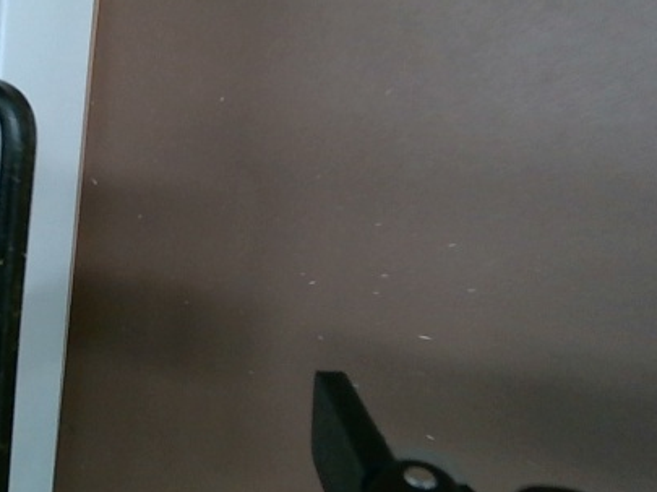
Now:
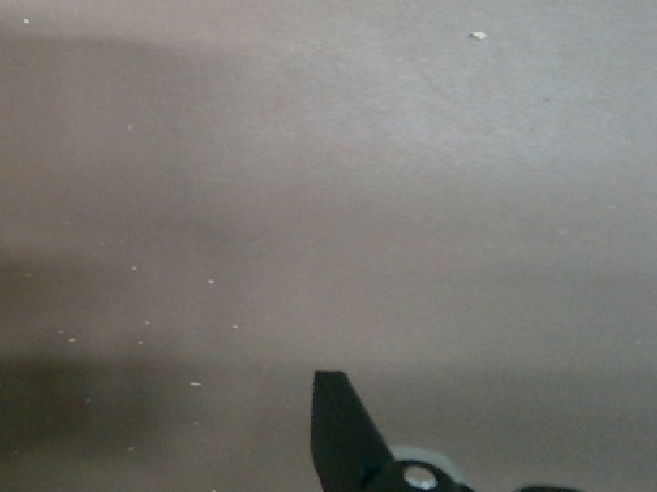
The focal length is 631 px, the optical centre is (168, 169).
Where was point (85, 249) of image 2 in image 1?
[332, 202]
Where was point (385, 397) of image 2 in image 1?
[619, 378]
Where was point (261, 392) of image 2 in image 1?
[489, 354]
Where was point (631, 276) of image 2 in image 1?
out of view
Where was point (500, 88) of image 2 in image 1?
out of view
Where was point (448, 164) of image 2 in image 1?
out of view
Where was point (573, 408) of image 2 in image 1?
out of view
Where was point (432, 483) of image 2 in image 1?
on the gripper
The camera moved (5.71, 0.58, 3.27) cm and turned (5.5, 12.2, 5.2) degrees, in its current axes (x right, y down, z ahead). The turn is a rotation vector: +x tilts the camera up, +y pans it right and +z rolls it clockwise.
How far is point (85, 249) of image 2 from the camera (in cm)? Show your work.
Match in image 1: (332, 202)
Lens distortion: small
Corrected for the turn = (332, 202) rotated by (-5.5, -12.2, -5.2) degrees = (200, 253)
Shift in x = 200 - 85 = 115 px
Pixels from centre = 200 - 168 = 32 px
Depth = (focal length × move right - pixels from centre × move ahead) / shift = (631 × 5.71 - 32 × 3.27) / 115 = (3603.01 - 104.64) / 115 = 3498.37 / 115 = 30.4 cm
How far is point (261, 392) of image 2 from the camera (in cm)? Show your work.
Match in image 1: (489, 354)
Lens distortion: small
Corrected for the turn = (489, 354) rotated by (-5.5, -12.2, -5.2) degrees = (358, 381)
Shift in x = 358 - 261 = 97 px
Pixels from centre = 358 - 168 = 190 px
Depth = (focal length × move right - pixels from centre × move ahead) / shift = (631 × 5.71 - 190 × 3.27) / 97 = (3603.01 - 621.3) / 97 = 2981.71 / 97 = 30.7 cm
